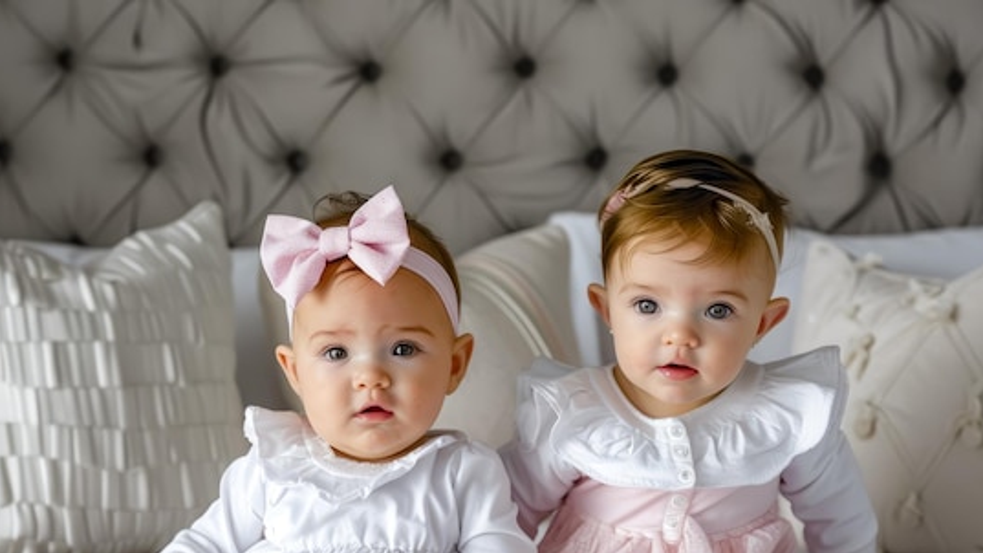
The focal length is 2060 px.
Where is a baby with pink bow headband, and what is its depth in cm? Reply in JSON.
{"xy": [352, 484], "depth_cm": 161.1}
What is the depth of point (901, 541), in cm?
193.2
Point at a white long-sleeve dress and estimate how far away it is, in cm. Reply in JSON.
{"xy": [359, 548], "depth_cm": 161.4}
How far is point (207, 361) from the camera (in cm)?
193.2
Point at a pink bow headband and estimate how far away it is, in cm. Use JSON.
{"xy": [352, 242], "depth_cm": 158.8}
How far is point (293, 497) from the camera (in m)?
1.629
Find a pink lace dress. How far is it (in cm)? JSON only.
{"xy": [685, 519], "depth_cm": 166.7}
